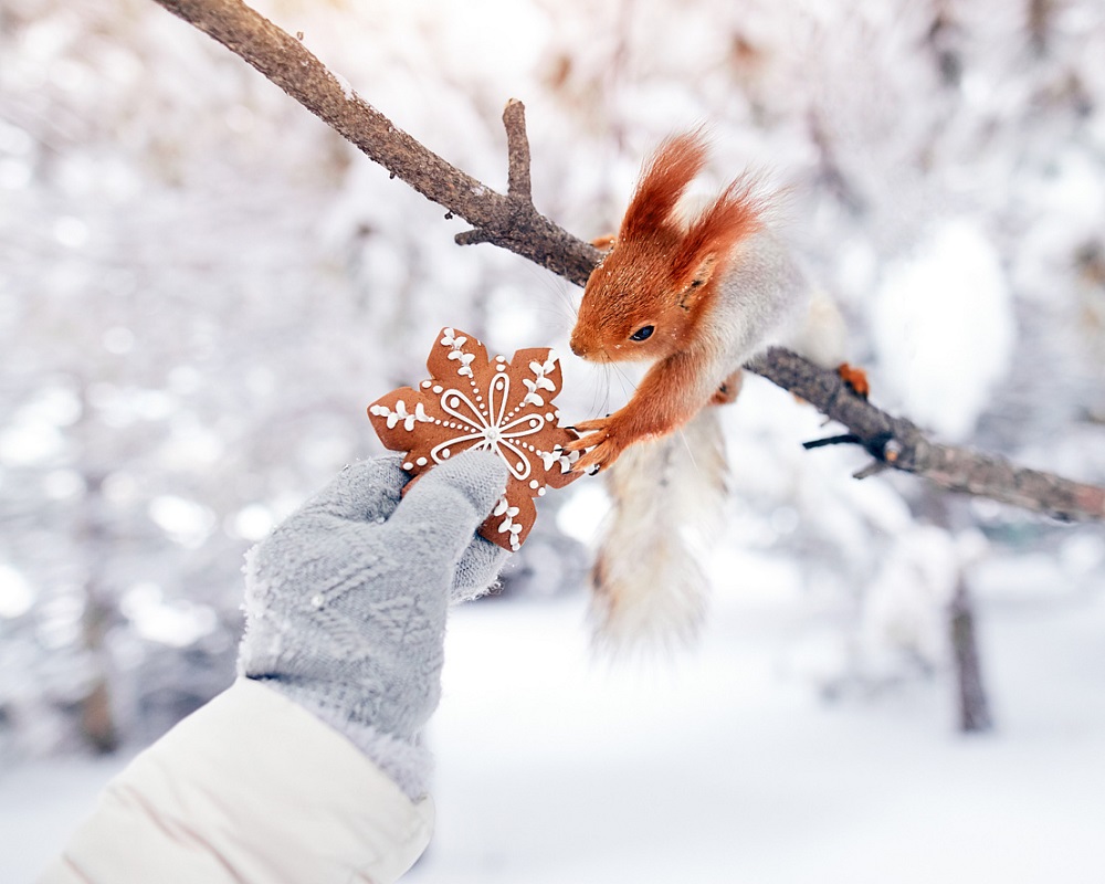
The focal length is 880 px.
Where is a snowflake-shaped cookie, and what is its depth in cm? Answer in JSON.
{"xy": [485, 423], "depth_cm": 42.6}
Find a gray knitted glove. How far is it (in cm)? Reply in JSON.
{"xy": [370, 601], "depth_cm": 33.8}
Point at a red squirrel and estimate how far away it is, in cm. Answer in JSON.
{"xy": [692, 367], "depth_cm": 41.3}
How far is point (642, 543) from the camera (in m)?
0.60
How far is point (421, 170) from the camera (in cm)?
38.2
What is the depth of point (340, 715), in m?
0.32
